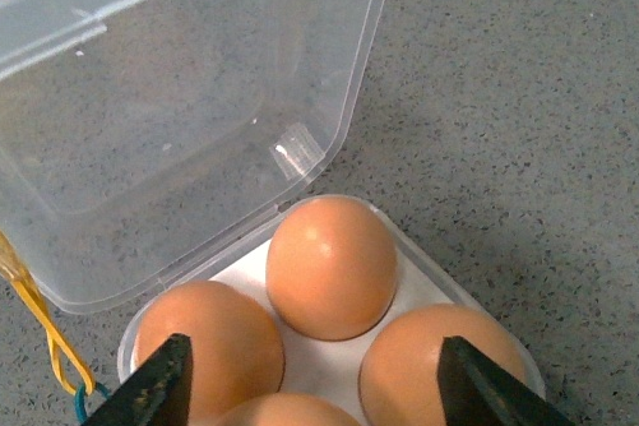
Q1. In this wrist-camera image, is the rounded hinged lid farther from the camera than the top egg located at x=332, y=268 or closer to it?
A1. farther

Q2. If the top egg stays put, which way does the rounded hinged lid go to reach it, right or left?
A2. right

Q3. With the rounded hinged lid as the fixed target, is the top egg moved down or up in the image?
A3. up

